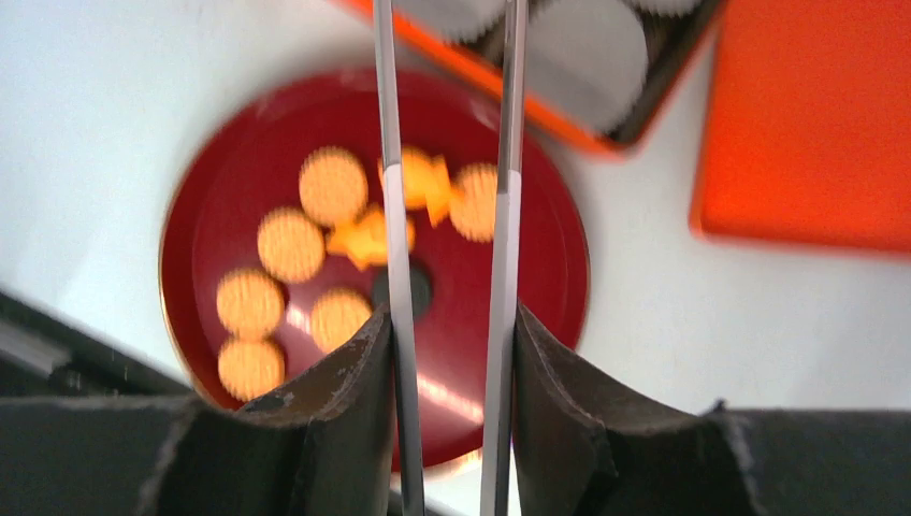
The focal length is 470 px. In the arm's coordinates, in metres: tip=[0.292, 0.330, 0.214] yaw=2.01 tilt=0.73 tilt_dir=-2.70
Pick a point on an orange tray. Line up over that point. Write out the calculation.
Orange tray: at (453, 56)
Where the gripper would land: (455, 238)
Offset right in the image ~ -0.001 m
Offset up in the image ~ 0.113 m
Image right, in the arm's axes = (cos(yaw), sin(yaw)) = (cos(2.01), sin(2.01)) = (-0.425, 0.905)
Image up, in the arm's axes = (-sin(yaw), cos(yaw)) = (-0.905, -0.425)
Move = offset right * image right + offset up * image up = -0.001 * (-0.425, 0.905) + 0.113 * (-0.905, -0.425) = (-0.102, -0.049) m
New position = tip + move = (0.292, 0.330) + (-0.102, -0.049) = (0.190, 0.281) m
Length of the move = sqrt((-0.102)**2 + (-0.049)**2) = 0.113 m
Lined up before the move (within 0.02 m)? 0.113 >= 0.02, so no
